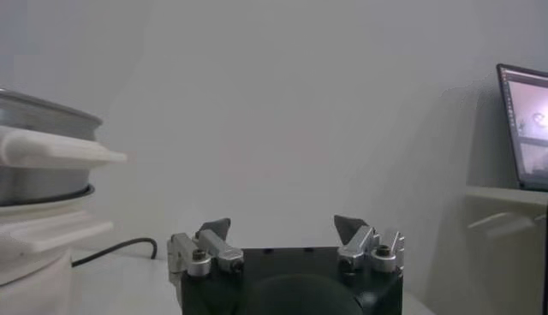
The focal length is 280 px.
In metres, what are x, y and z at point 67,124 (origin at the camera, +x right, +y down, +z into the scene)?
(-0.167, -0.030, 0.223)

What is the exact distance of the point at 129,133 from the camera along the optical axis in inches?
20.63

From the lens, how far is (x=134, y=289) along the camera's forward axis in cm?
39.6

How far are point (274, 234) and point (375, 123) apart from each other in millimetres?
301

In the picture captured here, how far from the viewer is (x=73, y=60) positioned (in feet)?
1.684

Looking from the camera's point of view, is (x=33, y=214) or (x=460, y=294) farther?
(x=460, y=294)

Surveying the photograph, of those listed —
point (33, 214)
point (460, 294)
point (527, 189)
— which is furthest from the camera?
point (460, 294)

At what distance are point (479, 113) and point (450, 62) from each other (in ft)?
0.418

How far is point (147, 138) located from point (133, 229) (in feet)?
0.566

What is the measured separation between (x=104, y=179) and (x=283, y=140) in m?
0.342

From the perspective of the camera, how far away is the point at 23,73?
0.506 m

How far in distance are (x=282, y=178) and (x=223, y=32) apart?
30.3 cm

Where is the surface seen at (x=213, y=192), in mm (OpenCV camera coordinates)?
(-118, 56, 537)

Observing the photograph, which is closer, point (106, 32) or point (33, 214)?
point (33, 214)

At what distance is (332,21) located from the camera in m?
0.567

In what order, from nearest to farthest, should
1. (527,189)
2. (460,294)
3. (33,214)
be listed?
(33,214) < (527,189) < (460,294)

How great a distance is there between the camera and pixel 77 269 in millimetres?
433

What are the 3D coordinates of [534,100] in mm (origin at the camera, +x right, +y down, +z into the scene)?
(512, -122, 553)

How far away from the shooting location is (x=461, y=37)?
601mm

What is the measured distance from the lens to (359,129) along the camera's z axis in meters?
0.571

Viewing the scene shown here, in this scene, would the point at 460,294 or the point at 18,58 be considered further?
the point at 460,294

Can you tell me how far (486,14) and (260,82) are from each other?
1.707 feet

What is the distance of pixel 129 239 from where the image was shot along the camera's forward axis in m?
0.521
